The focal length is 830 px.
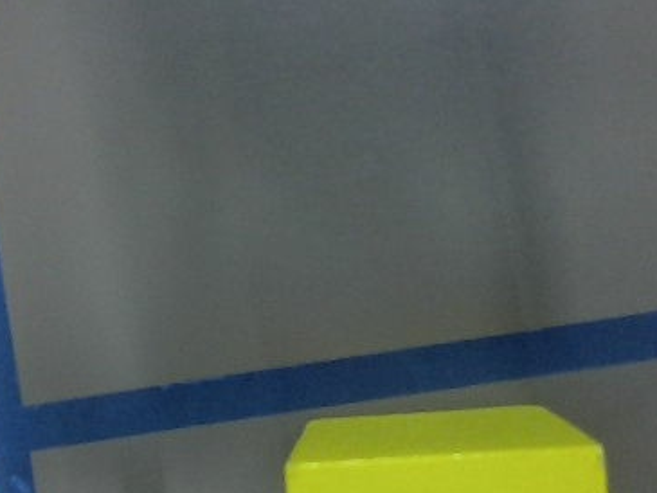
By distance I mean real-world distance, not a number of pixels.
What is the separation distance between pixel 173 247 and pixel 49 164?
3.3 centimetres

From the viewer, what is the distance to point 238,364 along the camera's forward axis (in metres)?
0.180

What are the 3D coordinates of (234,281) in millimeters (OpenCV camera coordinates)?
(-20, 8, 181)

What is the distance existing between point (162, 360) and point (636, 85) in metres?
0.117

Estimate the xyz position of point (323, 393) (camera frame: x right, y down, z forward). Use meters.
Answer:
(-0.001, 0.032, 0.178)

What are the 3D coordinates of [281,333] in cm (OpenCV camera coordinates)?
(-1.0, 1.9, 18.0)

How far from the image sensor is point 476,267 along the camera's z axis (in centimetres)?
17.9

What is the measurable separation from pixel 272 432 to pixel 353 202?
5.3 centimetres

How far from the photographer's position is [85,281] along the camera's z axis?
0.599 ft

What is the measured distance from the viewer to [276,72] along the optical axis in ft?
0.605

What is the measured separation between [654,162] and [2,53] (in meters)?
0.143

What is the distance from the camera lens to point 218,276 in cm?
18.1

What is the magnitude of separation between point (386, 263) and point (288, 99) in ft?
0.135

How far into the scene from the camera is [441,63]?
0.600 feet

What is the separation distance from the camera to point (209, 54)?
0.186 metres

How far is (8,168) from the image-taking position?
0.609 feet

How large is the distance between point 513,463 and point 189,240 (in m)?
0.088

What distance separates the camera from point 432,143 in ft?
0.596
